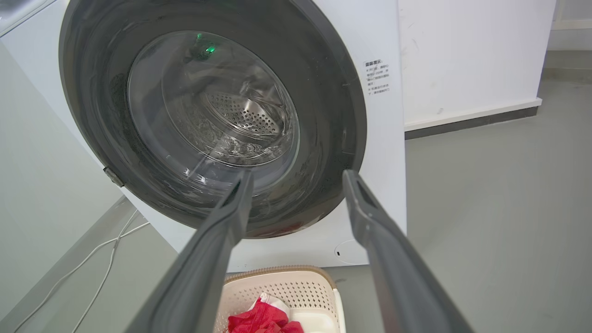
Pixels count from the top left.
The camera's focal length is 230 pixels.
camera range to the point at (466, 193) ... 70.0 cm.
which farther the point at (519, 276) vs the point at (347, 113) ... The point at (519, 276).
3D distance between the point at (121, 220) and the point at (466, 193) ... 159.3 cm.
